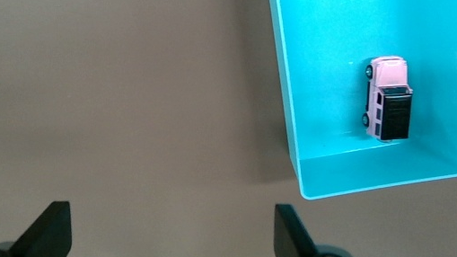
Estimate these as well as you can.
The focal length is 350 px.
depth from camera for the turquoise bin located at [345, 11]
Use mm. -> 495mm
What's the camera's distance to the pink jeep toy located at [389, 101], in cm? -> 46.6cm
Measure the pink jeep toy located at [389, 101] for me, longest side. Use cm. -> 11.7cm
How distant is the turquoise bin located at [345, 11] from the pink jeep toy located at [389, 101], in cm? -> 14.0cm
